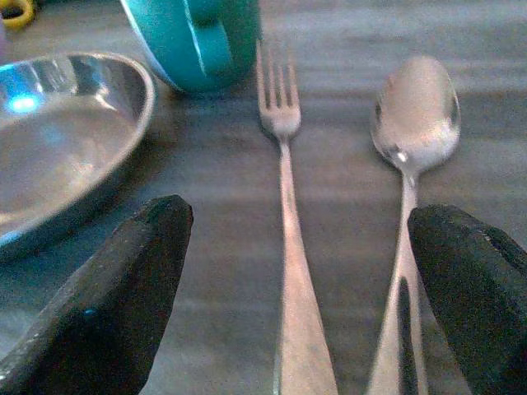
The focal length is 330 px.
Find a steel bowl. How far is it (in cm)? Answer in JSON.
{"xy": [76, 110], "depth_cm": 19.1}
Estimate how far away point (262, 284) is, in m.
0.117
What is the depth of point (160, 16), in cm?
15.8
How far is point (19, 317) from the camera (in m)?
0.119
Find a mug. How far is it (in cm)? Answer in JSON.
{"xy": [198, 41], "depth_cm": 14.4}
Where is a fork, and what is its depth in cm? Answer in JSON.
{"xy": [302, 369], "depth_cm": 9.7}
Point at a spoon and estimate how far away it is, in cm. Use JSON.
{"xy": [416, 127], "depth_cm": 14.5}
